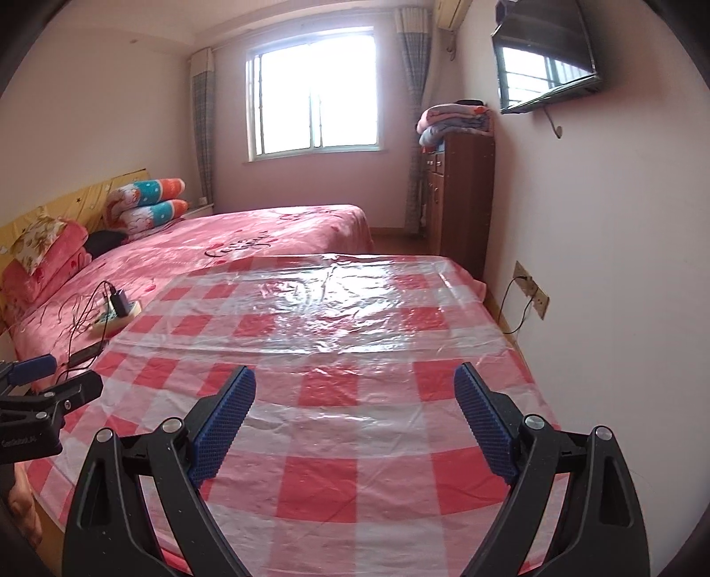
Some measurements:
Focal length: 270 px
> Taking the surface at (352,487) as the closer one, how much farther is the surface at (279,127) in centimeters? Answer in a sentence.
The depth of the surface at (279,127) exceeds that of the surface at (352,487) by 230 cm.
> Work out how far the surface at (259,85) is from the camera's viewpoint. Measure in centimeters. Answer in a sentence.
Relative to the camera, the surface at (259,85) sits at a depth of 222 cm.
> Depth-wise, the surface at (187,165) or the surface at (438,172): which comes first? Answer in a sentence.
Looking at the surface at (187,165) and the surface at (438,172), the camera sits closer to the surface at (438,172).
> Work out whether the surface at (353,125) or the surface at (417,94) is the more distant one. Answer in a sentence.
Between the surface at (353,125) and the surface at (417,94), the one lying at greater depth is the surface at (353,125).
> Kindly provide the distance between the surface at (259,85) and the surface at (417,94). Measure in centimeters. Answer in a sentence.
The direct distance between the surface at (259,85) and the surface at (417,94) works out to 171 cm.
